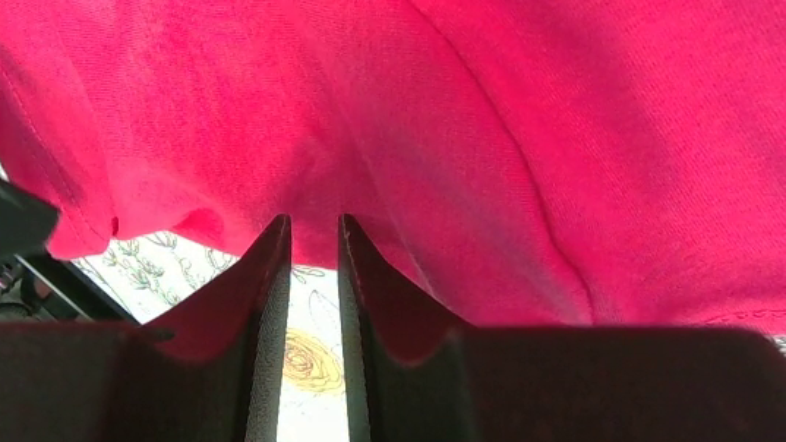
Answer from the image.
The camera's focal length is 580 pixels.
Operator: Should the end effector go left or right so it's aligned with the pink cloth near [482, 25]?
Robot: right
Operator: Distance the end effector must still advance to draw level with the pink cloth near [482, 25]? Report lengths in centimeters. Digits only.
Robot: 0.5
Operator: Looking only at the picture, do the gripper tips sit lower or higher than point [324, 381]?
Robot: higher
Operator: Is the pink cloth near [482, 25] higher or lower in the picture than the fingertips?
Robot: higher
